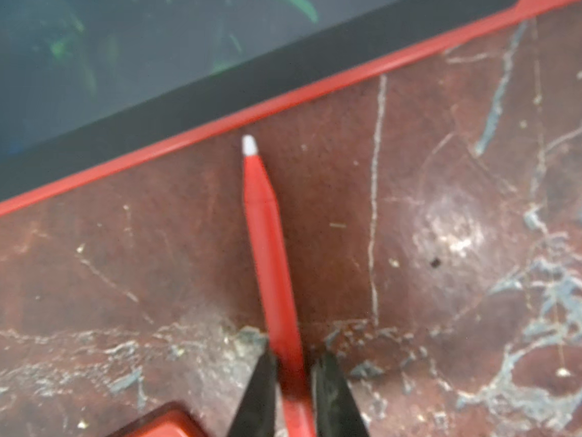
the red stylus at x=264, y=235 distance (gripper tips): 3.9 cm
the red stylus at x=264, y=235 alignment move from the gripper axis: left by 0.8 cm, then up by 3.8 cm
